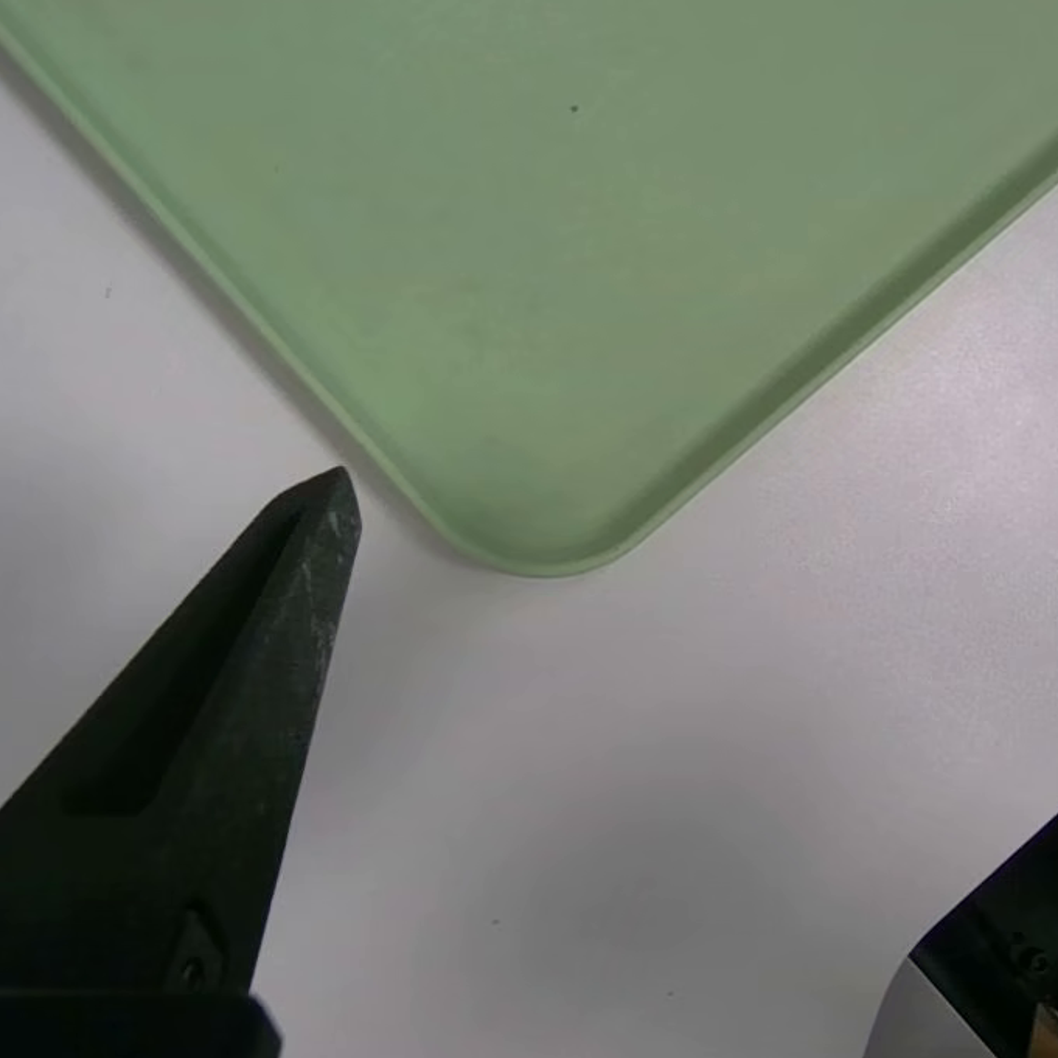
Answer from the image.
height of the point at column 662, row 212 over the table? 0.0 cm
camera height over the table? 24.9 cm
